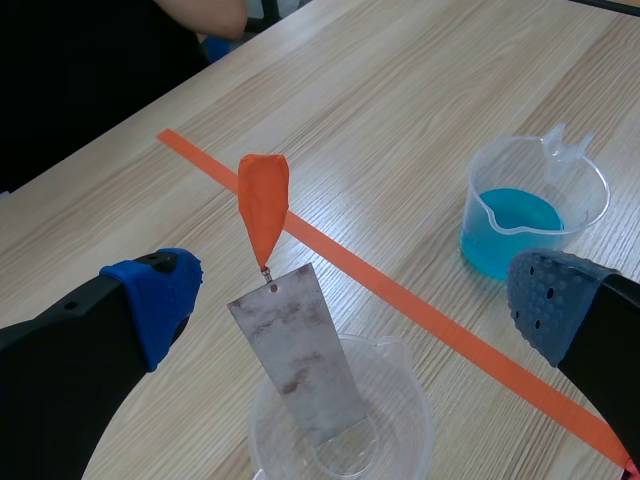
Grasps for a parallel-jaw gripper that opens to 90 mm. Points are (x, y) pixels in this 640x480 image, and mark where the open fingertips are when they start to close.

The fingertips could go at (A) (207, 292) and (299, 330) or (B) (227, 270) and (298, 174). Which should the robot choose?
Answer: B

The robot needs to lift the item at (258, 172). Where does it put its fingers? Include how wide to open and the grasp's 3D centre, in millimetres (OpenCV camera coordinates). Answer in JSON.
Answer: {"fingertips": [[228, 210], [307, 241]], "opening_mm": 39, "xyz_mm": [-23, -9, 161]}

